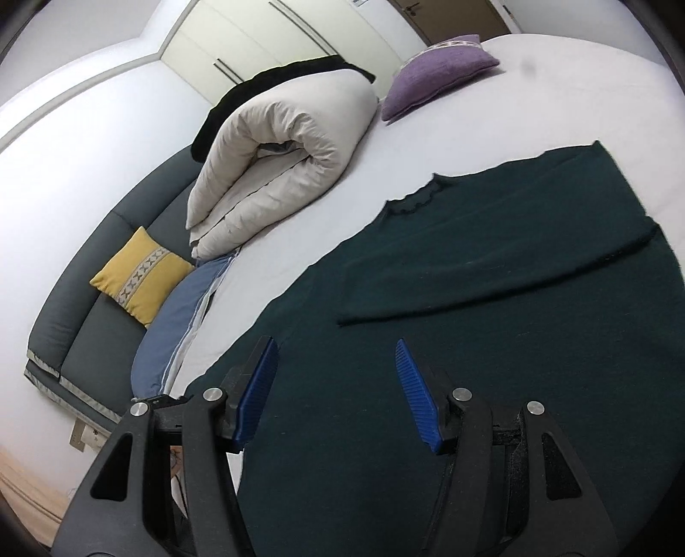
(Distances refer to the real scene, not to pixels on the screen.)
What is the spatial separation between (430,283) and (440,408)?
19.4 cm

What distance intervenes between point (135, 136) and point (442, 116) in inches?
93.19

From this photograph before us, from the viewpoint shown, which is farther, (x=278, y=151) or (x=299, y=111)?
(x=278, y=151)

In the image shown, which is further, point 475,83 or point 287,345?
point 475,83

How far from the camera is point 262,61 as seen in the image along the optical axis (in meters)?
1.681

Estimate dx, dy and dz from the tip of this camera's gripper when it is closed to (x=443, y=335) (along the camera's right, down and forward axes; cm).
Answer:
(8.9, 0.9, 7.7)

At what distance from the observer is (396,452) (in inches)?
6.68

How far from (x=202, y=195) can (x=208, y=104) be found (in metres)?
2.177

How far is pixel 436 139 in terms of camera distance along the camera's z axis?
1.482ft

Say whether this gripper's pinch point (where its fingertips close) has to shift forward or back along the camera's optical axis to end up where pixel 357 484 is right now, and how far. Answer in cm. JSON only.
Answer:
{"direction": "forward", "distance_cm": 3.7}

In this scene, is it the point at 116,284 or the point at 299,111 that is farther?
the point at 116,284

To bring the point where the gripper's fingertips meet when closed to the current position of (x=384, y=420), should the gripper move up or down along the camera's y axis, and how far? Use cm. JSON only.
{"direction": "down", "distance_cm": 7.8}

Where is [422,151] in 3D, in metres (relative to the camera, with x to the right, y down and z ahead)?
(0.171, -0.258, 0.459)

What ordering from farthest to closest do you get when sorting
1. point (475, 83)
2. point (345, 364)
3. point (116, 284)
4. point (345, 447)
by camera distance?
point (116, 284), point (475, 83), point (345, 364), point (345, 447)

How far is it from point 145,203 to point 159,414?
1.821m

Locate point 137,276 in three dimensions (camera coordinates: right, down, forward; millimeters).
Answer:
(-964, -26, 1020)

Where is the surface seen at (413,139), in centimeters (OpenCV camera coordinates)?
(17.6, -32.3, 52.6)

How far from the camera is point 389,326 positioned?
0.844 ft

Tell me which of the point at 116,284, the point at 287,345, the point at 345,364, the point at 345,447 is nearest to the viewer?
the point at 345,447

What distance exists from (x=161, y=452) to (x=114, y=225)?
1.791 metres

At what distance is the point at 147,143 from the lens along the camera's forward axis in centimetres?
159.9

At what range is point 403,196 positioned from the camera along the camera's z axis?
410 millimetres

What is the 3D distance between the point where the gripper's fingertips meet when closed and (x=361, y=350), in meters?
0.139

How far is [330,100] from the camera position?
0.616 metres

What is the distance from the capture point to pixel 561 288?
5.79 inches

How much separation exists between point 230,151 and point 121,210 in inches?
47.17

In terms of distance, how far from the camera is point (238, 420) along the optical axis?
0.069 meters
